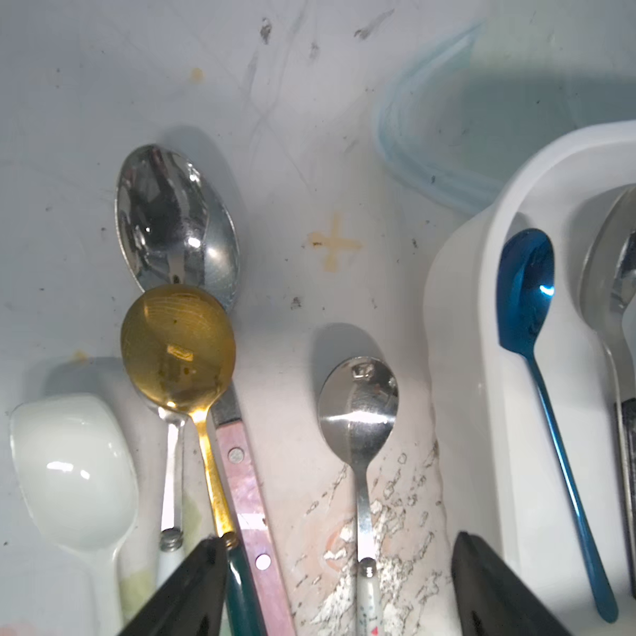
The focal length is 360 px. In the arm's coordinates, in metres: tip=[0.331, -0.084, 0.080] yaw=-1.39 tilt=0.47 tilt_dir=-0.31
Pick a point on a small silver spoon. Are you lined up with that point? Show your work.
Small silver spoon: at (359, 398)
Going straight down, the gripper lands at: (307, 442)
Gap right in the image ≈ 0.017 m
Gap up in the image ≈ 0.022 m
Image right, in the arm's axes = (cos(yaw), sin(yaw)) = (cos(-1.39), sin(-1.39)) = (0.180, -0.984)
Image up, in the arm's axes = (-sin(yaw), cos(yaw)) = (0.984, 0.180)
Move = gap right × image right + gap up × image up = 0.017 × (0.180, -0.984) + 0.022 × (0.984, 0.180) = (0.025, -0.013) m
Target = tip + move = (0.331, -0.084) + (0.025, -0.013) = (0.356, -0.097) m
Distance to move = √(0.025² + (-0.013)²) = 0.028 m
Lined up (within 0.02 m)? 0.028 ≥ 0.02, so no
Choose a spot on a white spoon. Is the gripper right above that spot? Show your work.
White spoon: at (70, 449)
Going straight down, the gripper lands at: (307, 442)
Gap right in the image ≈ -0.089 m
Gap up in the image ≈ 0.009 m
Image right, in the arm's axes = (cos(yaw), sin(yaw)) = (cos(-1.39), sin(-1.39)) = (0.180, -0.984)
Image up, in the arm's axes = (-sin(yaw), cos(yaw)) = (0.984, 0.180)
Move = gap right × image right + gap up × image up = -0.089 × (0.180, -0.984) + 0.009 × (0.984, 0.180) = (-0.007, 0.089) m
Target = tip + move = (0.331, -0.084) + (-0.007, 0.089) = (0.324, 0.005) m
Distance to move = √((-0.007)² + 0.089²) = 0.089 m
Lined up (within 0.02 m)? 0.089 ≥ 0.02, so no
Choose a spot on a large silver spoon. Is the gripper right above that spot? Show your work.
Large silver spoon: at (621, 250)
Going straight down, the gripper lands at: (307, 442)
Gap right in the image ≈ 0.134 m
Gap up in the image ≈ 0.079 m
Image right, in the arm's axes = (cos(yaw), sin(yaw)) = (cos(-1.39), sin(-1.39)) = (0.180, -0.984)
Image up, in the arm's axes = (-sin(yaw), cos(yaw)) = (0.984, 0.180)
Move = gap right × image right + gap up × image up = 0.134 × (0.180, -0.984) + 0.079 × (0.984, 0.180) = (0.102, -0.118) m
Target = tip + move = (0.331, -0.084) + (0.102, -0.118) = (0.433, -0.202) m
Distance to move = √(0.102² + (-0.118)²) = 0.156 m
Lined up (within 0.02 m)? 0.156 ≥ 0.02, so no
